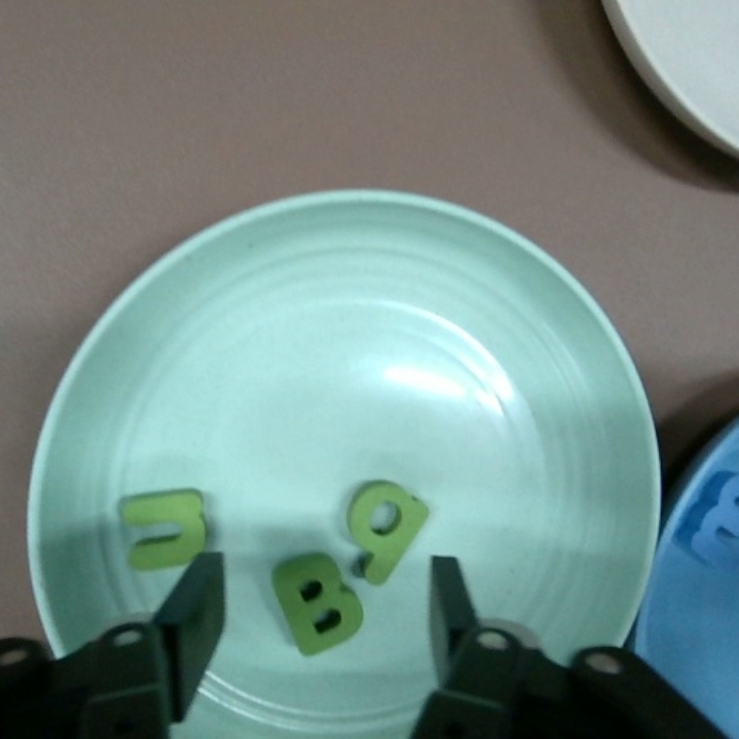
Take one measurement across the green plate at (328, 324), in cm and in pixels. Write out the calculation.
Physical size ≈ 19.7 cm
Edge pixels: (33, 464), (659, 464)
Size in the image = 659 - 33 = 626 px
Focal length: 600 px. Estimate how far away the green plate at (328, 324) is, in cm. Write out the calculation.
Distance = focal length · physical size / size in the image = 600 · 19.7 / 626 = 18.9 cm
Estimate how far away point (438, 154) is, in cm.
21.1
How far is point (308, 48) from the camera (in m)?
0.200
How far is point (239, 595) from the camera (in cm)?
19.7
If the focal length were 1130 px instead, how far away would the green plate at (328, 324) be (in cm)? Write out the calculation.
Distance = focal length · physical size / size in the image = 1130 · 19.7 / 626 = 35.6 cm
